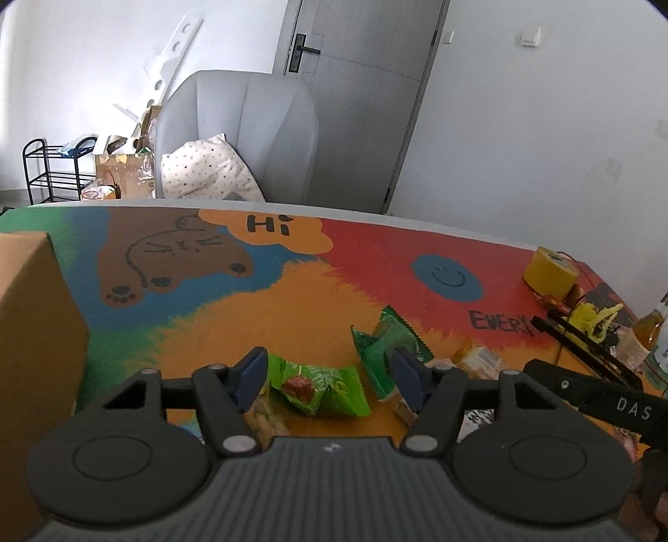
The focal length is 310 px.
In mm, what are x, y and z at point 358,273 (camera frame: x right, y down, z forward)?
(29, -6, 321)

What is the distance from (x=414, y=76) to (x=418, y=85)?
6.3 centimetres

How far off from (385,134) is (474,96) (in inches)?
27.22

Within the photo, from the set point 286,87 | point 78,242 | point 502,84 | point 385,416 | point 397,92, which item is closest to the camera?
point 385,416

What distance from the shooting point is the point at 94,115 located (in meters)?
1.292

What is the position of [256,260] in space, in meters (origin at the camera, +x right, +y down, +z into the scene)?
(-0.074, -0.019, 0.302)

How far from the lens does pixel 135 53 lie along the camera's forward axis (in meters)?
1.139

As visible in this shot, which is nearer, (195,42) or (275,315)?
(275,315)

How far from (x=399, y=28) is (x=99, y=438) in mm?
1984

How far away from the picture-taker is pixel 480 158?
1.119m

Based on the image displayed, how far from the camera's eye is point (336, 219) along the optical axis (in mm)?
408

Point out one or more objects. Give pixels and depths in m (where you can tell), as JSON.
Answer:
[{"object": "darker green packet", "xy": [386, 346]}, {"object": "grey chair", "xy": [246, 134], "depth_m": 0.829}, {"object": "bottle", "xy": [647, 334]}, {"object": "cardboard box", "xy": [34, 334]}, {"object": "bright green snack packet", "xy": [322, 390], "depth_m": 0.173}]

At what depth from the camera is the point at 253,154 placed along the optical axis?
0.850 metres

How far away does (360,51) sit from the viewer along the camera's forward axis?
54.89 inches

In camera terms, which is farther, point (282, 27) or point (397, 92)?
point (397, 92)

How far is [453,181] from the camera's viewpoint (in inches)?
51.98

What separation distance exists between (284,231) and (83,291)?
0.230m

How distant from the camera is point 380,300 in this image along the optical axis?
0.293m
